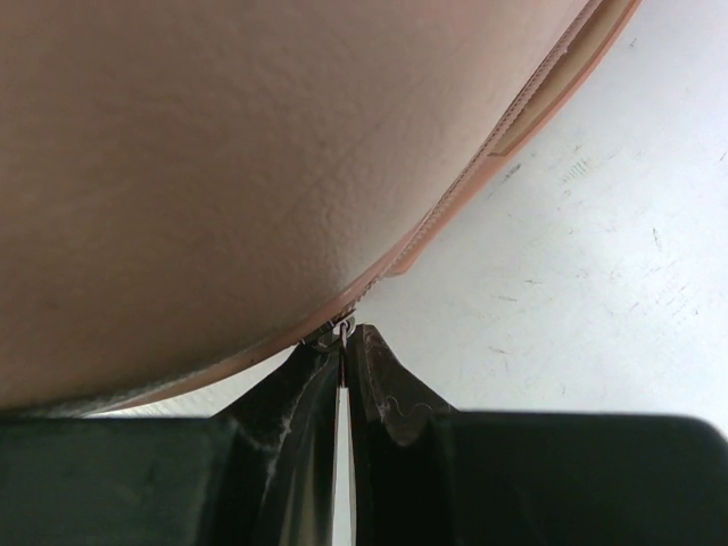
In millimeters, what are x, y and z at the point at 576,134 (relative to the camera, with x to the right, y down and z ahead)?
(111, -72, 259)

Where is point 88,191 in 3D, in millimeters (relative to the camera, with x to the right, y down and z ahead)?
(-40, -12, 69)

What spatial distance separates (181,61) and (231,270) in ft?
0.122

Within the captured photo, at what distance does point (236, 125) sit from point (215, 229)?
18mm

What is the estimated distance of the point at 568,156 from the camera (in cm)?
25.8

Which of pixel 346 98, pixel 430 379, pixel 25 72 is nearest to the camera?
pixel 25 72

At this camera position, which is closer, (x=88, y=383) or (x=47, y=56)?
(x=47, y=56)

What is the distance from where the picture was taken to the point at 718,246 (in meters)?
0.268

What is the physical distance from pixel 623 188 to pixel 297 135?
0.761 feet

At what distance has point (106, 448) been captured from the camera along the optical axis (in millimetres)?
31

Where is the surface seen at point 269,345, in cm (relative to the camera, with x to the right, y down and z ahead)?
(-2.2, 1.7, 11.6)

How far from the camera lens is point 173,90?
0.069 metres

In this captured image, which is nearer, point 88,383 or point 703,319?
point 88,383

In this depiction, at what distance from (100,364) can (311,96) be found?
6.0 centimetres

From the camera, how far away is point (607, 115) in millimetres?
263

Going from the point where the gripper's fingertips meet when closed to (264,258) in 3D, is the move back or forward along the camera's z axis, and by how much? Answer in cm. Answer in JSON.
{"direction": "back", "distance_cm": 5.4}

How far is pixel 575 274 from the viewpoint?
0.834 ft

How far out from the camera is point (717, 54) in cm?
27.5

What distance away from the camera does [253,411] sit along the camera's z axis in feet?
0.258

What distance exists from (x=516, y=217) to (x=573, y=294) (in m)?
0.049

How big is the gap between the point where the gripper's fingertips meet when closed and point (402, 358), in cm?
9.5

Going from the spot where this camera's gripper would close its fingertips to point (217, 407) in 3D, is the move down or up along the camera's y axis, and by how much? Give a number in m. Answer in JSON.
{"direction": "down", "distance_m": 0.044}

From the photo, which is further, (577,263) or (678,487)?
(577,263)

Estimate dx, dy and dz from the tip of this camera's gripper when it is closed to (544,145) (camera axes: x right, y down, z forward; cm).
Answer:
(9.9, -8.4, 10.7)

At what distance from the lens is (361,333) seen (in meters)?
0.126

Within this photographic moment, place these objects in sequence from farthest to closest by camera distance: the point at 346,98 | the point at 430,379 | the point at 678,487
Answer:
1. the point at 430,379
2. the point at 346,98
3. the point at 678,487

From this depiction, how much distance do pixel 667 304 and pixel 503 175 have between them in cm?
11.1
